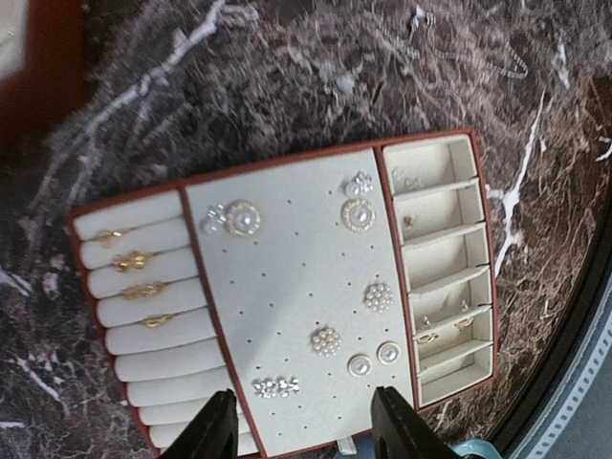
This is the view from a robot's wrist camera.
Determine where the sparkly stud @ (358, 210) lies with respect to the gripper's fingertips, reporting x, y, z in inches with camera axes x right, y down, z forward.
[1.0, -2.5, 2.1]

